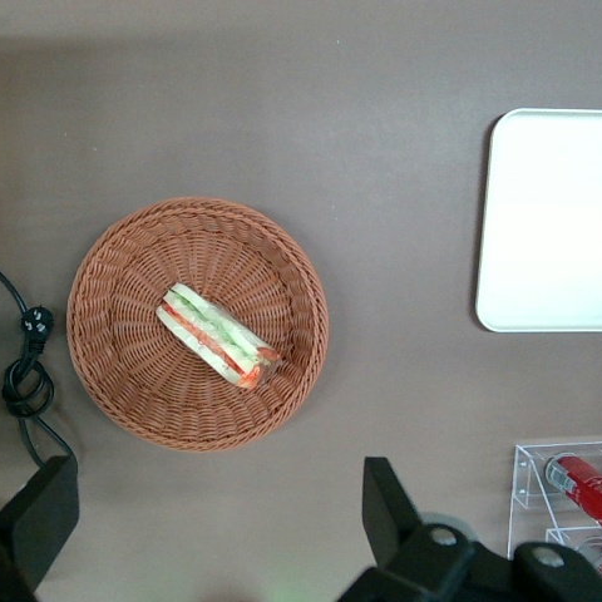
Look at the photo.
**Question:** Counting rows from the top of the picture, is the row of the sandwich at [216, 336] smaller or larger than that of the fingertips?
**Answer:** smaller

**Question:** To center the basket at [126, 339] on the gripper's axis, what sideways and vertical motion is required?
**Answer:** 14.8 cm left, 5.6 cm down

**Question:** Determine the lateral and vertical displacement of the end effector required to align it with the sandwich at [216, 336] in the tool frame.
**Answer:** 3.2 cm left, 3.5 cm down

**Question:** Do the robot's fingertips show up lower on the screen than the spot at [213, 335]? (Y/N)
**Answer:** Y

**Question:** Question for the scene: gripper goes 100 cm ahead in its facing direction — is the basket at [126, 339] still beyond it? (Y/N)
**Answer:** N

